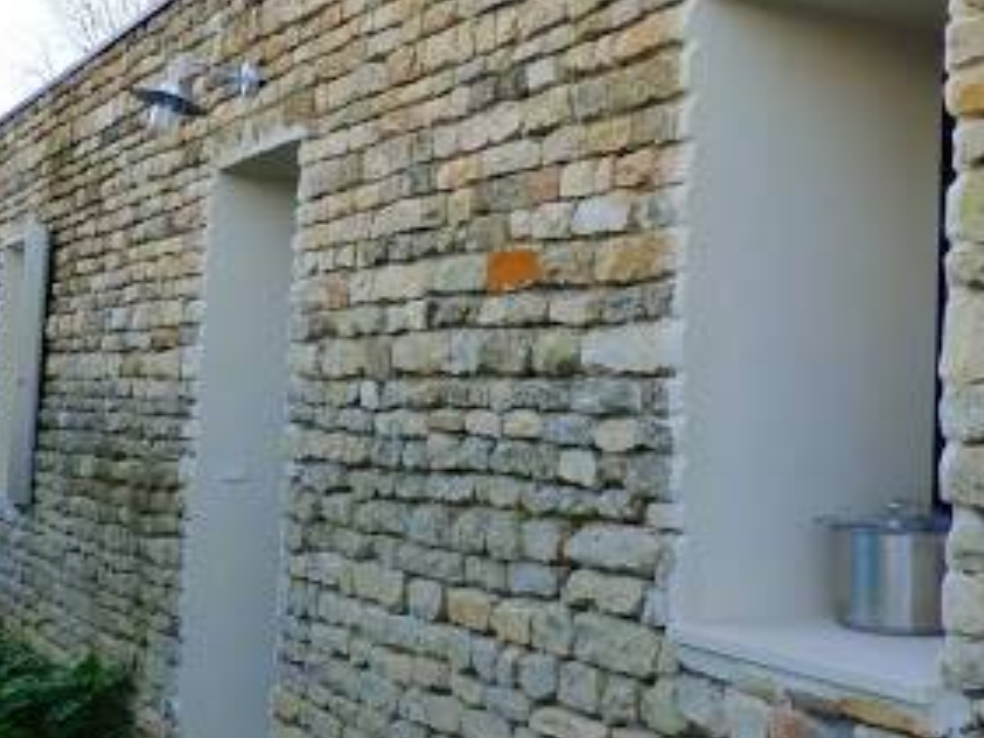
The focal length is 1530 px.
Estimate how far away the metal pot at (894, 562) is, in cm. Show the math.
Edges: (891, 506), (891, 637)
Physical size ≈ 29.6 cm
Size in the image = 637 - 506 = 131 px
Distance = focal length * physical size / size in the image = 1530 * 29.6 / 131 = 345.7 cm
